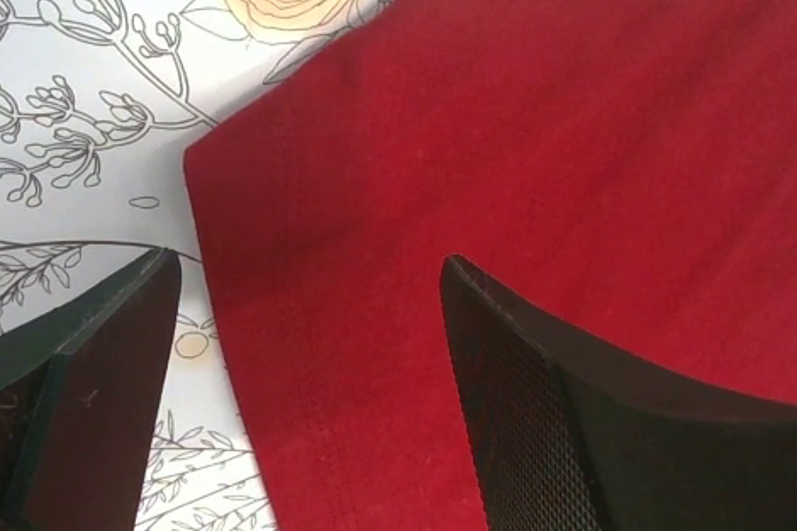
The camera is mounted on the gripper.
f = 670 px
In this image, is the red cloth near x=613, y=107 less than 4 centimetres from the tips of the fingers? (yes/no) no
